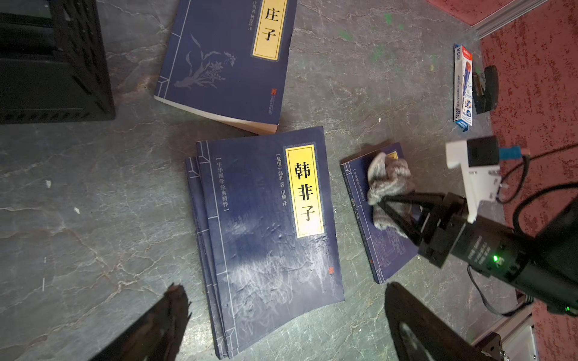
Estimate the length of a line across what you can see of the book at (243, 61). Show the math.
True size: about 13.0 cm
Edge pixels: (166, 50), (286, 68)
Size in the image = sqrt((286 - 166)^2 + (68 - 50)^2) = 121 px
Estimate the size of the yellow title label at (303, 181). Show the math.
True size: about 8.9 cm
Edge pixels: (299, 146), (310, 235)
Size in the image = sqrt((310 - 299)^2 + (235 - 146)^2) = 90 px
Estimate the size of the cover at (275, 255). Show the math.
True size: about 18.4 cm
Edge pixels: (259, 136), (284, 323)
Size in the image = sqrt((284 - 259)^2 + (323 - 136)^2) = 189 px
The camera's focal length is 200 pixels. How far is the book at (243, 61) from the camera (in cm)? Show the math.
Distance = focal length * true size / size in the image = 200 * 13.0 / 121 = 21.5 cm
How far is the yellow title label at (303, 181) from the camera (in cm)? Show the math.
Distance = focal length * true size / size in the image = 200 * 8.9 / 90 = 19.8 cm
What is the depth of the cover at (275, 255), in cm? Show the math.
Distance = focal length * true size / size in the image = 200 * 18.4 / 189 = 19.5 cm
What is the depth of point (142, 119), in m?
0.20
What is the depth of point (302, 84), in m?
0.30
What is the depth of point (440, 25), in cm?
48.7
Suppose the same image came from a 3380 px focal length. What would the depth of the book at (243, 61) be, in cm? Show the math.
Distance = focal length * true size / size in the image = 3380 * 13.0 / 121 = 363.1 cm
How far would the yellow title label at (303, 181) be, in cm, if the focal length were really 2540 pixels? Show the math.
Distance = focal length * true size / size in the image = 2540 * 8.9 / 90 = 251.2 cm
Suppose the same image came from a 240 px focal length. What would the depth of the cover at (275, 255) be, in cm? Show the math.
Distance = focal length * true size / size in the image = 240 * 18.4 / 189 = 23.4 cm
